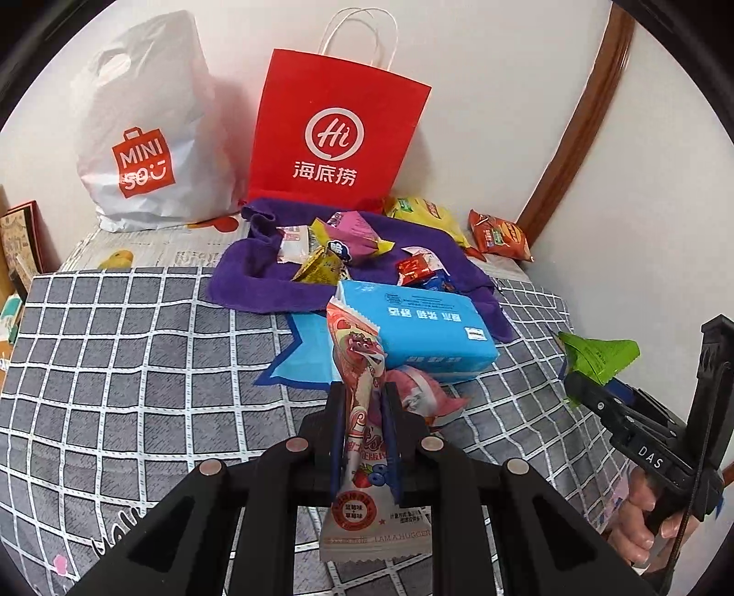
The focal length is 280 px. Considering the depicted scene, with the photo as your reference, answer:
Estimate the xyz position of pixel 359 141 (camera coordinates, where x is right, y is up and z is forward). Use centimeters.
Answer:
(-0.3, 26.0, 35.7)

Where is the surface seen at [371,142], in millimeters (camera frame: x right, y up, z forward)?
(14, 261, 360)

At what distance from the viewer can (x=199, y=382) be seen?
8.13 inches

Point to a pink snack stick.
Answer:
(363,413)

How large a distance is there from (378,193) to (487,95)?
13.46 inches

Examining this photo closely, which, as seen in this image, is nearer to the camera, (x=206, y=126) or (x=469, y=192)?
(x=206, y=126)

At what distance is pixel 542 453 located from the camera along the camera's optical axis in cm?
24.2

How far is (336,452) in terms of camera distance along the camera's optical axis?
0.245ft

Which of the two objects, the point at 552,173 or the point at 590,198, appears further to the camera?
the point at 552,173

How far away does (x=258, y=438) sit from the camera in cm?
19.3

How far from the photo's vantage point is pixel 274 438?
196 millimetres

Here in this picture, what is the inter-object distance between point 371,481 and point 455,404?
136 mm

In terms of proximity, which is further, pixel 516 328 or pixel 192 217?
pixel 516 328

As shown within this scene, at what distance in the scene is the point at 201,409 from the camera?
191mm

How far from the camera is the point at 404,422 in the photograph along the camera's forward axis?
0.088m

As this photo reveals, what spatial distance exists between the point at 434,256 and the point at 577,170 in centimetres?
53.4

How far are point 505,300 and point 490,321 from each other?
0.393ft

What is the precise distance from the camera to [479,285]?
1.270 ft
